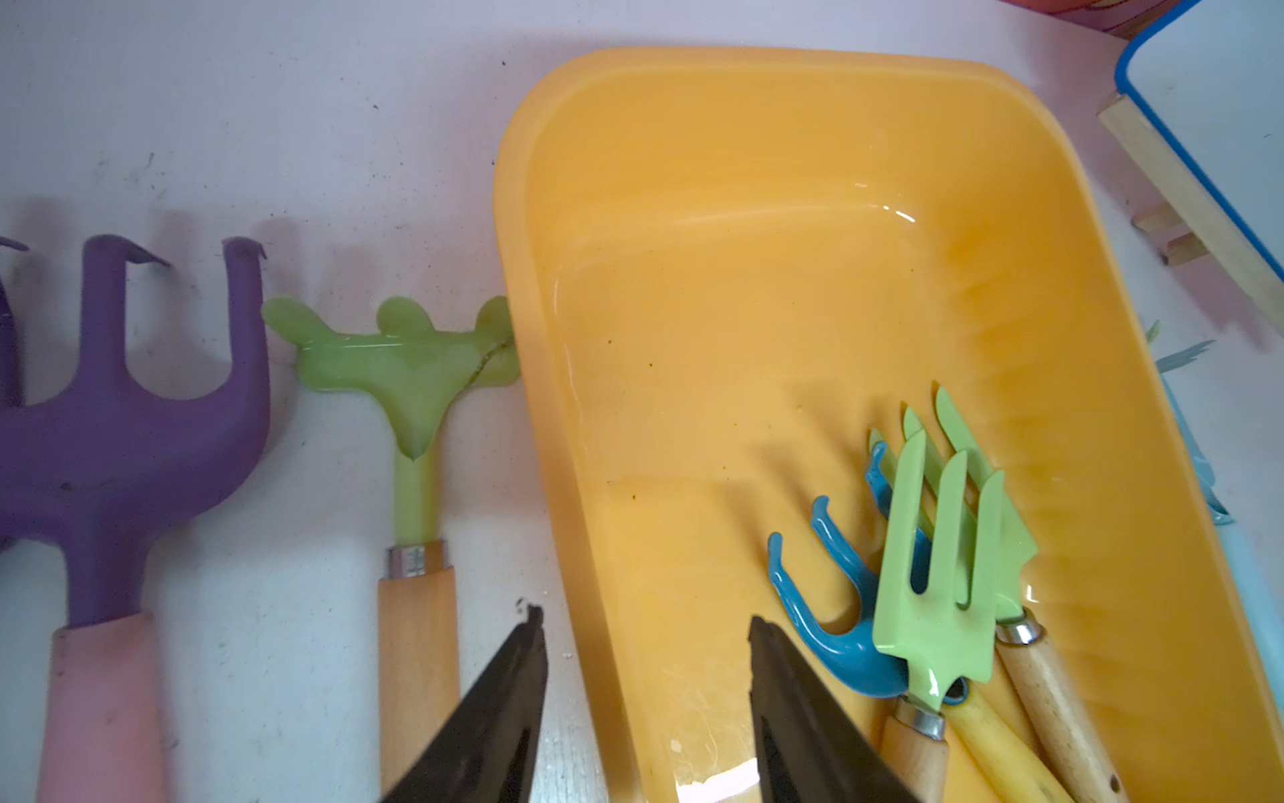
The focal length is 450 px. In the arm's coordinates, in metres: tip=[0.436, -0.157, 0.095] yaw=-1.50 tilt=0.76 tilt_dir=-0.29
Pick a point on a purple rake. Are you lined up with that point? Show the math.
Purple rake: at (124, 430)
Going straight down, the gripper lands at: (623, 629)
Gap right in the image ≈ -0.128 m
Gap up in the image ≈ 0.046 m
Image right, in the arm's axes = (cos(yaw), sin(yaw)) = (cos(-1.50), sin(-1.50)) = (0.071, -0.997)
Image up, in the arm's axes = (-sin(yaw), cos(yaw)) = (0.997, 0.071)
Move = gap right · image right + gap up · image up = -0.128 · (0.071, -0.997) + 0.046 · (0.997, 0.071) = (0.037, 0.131) m
Goal = tip + move = (0.436, -0.157) + (0.037, 0.131) = (0.473, -0.026) m
Distance to move = √(0.037² + 0.131²) = 0.136 m
Lined up (within 0.02 m)? 0.136 ≥ 0.02, so no
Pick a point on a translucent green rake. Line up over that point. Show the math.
Translucent green rake: at (410, 376)
Going straight down, the gripper lands at: (623, 629)
Gap right in the image ≈ -0.062 m
Gap up in the image ≈ 0.069 m
Image right, in the arm's axes = (cos(yaw), sin(yaw)) = (cos(-1.50), sin(-1.50)) = (0.071, -0.997)
Image up, in the arm's axes = (-sin(yaw), cos(yaw)) = (0.997, 0.071)
Move = gap right · image right + gap up · image up = -0.062 · (0.071, -0.997) + 0.069 · (0.997, 0.071) = (0.064, 0.067) m
Goal = tip + move = (0.436, -0.157) + (0.064, 0.067) = (0.500, -0.090) m
Distance to move = √(0.064² + 0.067²) = 0.093 m
Lined up to begin with (within 0.02 m)? 0.093 ≥ 0.02, so no
